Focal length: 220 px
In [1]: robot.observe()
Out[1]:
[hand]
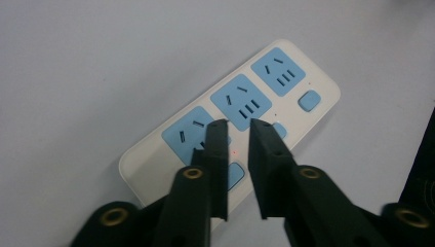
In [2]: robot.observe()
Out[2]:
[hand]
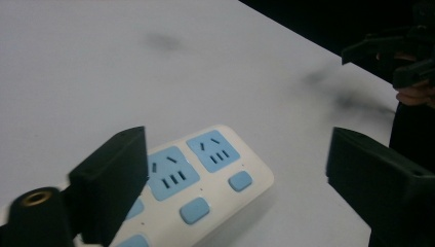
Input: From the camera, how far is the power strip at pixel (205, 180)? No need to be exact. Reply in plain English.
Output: Its depth is about 160 millimetres.
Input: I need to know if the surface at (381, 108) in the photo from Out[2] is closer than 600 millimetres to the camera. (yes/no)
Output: Yes
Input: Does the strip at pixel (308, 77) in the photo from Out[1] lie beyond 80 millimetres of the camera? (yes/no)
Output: Yes
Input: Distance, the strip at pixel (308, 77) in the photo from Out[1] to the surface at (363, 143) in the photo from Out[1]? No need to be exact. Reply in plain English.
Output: approx 84 millimetres
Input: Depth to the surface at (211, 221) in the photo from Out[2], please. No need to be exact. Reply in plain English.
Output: It's about 140 millimetres away.
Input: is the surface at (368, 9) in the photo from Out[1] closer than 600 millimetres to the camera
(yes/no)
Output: Yes
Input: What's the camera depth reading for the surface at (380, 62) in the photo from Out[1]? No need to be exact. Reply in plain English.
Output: About 237 millimetres from the camera.
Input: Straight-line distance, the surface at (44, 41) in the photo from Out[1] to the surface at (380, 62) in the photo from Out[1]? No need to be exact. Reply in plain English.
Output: About 328 millimetres apart.
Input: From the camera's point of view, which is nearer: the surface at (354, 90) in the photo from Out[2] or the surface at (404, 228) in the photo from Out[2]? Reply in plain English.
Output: That's the surface at (404, 228) in the photo from Out[2].
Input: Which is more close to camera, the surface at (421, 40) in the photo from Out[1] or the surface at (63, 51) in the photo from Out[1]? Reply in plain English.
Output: That would be the surface at (63, 51) in the photo from Out[1].
